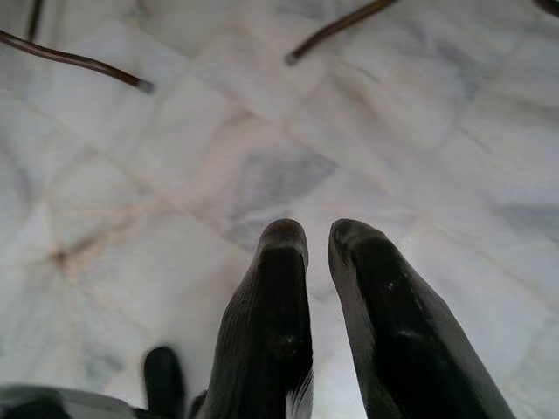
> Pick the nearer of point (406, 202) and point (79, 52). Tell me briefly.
Of point (406, 202) and point (79, 52), the camera is closer to point (406, 202).
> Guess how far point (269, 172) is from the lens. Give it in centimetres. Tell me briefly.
The range from the camera to point (269, 172) is 72.0 cm.
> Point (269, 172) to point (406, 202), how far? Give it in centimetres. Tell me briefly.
The actual distance between point (269, 172) and point (406, 202) is close to 27.5 cm.
